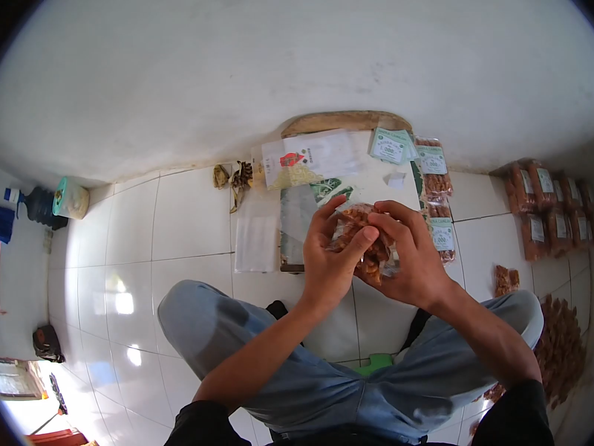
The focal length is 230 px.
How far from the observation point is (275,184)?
0.60 metres

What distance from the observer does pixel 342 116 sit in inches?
22.69

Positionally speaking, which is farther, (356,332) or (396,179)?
(356,332)

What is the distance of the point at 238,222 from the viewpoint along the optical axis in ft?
2.60

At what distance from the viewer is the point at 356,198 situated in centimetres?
57.2

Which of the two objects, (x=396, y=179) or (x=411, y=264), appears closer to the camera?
(x=411, y=264)

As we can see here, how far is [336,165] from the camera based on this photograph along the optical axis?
59.6 centimetres

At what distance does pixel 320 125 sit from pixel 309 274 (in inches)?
19.06

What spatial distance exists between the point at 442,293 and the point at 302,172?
0.46 metres

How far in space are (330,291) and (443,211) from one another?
21.66 inches

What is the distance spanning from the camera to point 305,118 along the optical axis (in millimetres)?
597

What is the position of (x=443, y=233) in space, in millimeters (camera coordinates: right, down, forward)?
(426, 28, 566)

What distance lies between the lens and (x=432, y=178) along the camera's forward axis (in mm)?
590

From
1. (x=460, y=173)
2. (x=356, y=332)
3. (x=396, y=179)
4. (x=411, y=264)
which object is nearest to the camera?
(x=411, y=264)

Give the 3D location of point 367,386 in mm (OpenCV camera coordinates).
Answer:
(144, 340, 369)

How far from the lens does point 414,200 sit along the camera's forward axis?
54.2cm

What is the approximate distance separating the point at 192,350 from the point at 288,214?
39.9 cm

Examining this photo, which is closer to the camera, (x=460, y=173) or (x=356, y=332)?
(x=356, y=332)

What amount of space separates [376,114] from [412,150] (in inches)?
5.80

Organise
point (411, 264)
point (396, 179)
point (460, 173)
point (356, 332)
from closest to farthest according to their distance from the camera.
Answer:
point (411, 264)
point (396, 179)
point (356, 332)
point (460, 173)

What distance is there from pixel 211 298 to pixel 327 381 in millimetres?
278

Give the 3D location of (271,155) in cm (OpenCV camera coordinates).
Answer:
(-7.2, -19.1, 62.6)

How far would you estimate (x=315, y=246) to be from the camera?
0.913 feet
